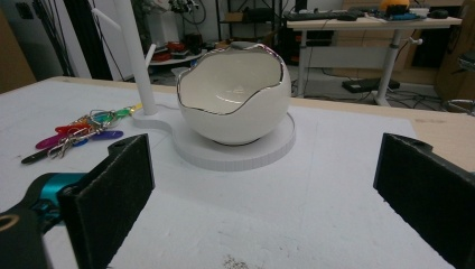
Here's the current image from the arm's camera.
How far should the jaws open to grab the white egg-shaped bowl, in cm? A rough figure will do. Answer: 12
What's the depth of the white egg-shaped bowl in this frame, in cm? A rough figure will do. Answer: 32
